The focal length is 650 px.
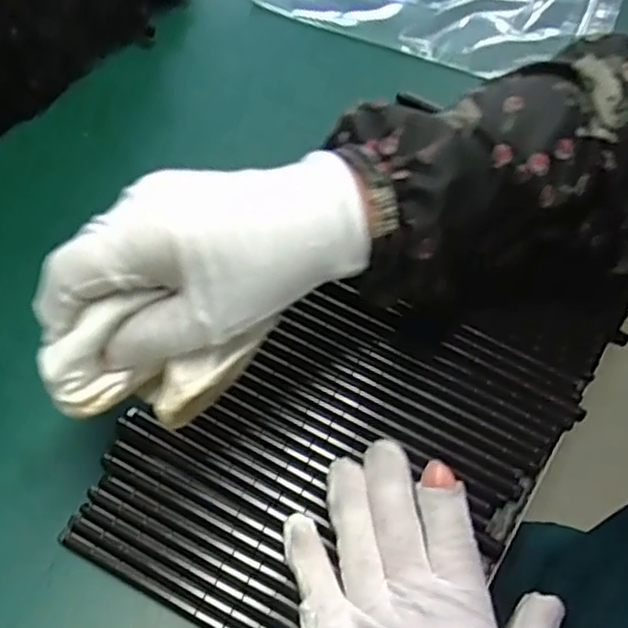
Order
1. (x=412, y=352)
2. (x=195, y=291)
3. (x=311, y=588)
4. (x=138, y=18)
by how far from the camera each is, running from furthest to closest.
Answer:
(x=138, y=18) > (x=412, y=352) > (x=311, y=588) > (x=195, y=291)

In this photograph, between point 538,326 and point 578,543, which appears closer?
point 538,326

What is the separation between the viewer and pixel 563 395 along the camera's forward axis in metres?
0.351

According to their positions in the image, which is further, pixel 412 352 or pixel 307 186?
pixel 412 352

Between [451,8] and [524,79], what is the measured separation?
27.7 cm

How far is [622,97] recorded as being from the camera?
285 millimetres

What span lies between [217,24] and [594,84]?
1.048ft

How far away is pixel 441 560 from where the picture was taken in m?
0.266

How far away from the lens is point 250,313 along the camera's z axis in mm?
249

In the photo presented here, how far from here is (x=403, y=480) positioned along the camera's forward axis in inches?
11.41

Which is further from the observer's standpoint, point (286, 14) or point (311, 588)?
point (286, 14)

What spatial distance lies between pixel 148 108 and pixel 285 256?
280mm

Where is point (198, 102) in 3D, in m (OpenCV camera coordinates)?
(-0.086, -0.143, 0.499)

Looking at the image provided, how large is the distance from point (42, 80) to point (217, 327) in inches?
10.78

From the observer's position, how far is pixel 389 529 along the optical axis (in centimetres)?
27.5

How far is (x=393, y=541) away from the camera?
0.270 metres

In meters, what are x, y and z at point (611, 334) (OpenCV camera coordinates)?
(0.156, 0.017, 0.374)

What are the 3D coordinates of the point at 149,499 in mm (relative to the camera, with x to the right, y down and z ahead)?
(-79, 91, 294)

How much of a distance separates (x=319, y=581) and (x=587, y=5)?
0.476 meters

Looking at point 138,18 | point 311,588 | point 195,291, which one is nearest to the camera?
point 195,291

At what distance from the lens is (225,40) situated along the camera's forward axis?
0.518 metres

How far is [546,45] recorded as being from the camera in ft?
1.748

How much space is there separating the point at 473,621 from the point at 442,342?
6.04 inches
